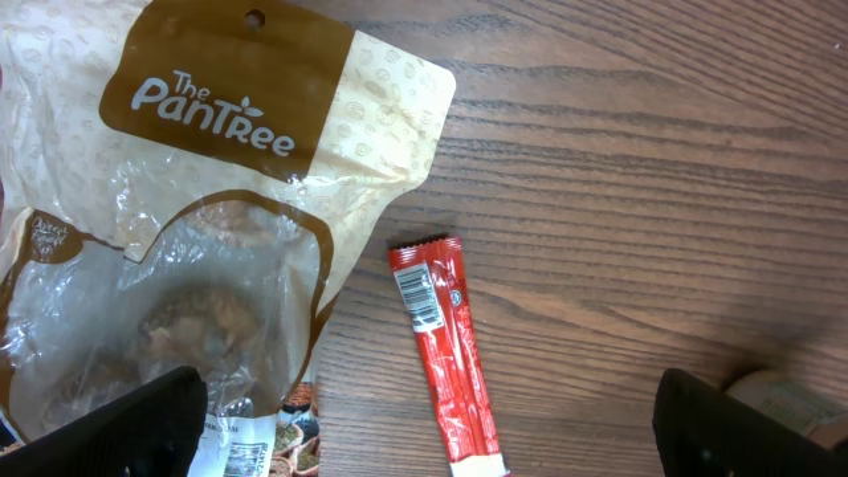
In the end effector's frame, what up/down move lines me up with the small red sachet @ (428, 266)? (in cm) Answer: 2.6 centimetres down
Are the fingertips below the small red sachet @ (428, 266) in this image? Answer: yes
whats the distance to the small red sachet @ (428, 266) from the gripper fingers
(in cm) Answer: 10.5 centimetres
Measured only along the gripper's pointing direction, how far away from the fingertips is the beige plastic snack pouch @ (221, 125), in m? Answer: 0.079 metres
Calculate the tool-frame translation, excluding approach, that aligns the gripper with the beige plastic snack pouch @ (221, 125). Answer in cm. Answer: 6.9 centimetres left and 4.2 centimetres up
